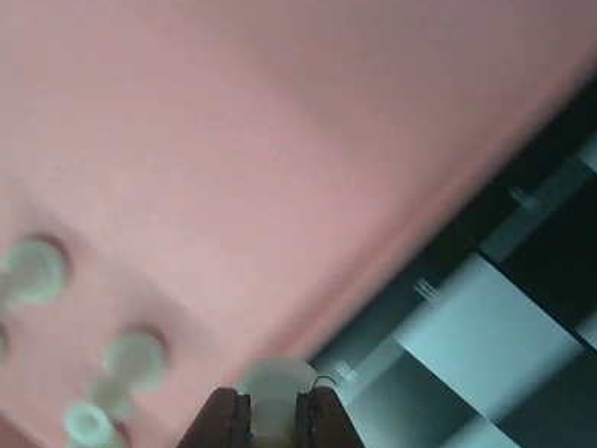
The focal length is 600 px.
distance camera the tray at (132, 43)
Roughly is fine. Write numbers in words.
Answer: One hundred sixty-three millimetres.
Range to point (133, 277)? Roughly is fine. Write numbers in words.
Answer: One hundred eighty millimetres.
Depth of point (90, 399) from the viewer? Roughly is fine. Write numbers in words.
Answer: One hundred ninety-one millimetres.
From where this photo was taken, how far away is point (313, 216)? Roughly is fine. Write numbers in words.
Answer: One hundred sixty-nine millimetres.
